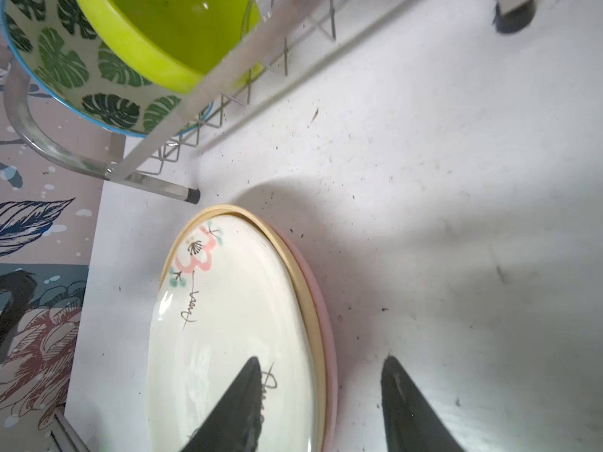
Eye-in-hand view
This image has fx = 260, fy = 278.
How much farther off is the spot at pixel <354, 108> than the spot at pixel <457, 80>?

About 4.5 centimeters

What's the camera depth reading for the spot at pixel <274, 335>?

About 15.0 centimeters

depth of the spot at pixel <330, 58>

About 20.1 centimeters

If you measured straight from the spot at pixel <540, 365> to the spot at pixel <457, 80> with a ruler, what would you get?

About 13.3 centimeters

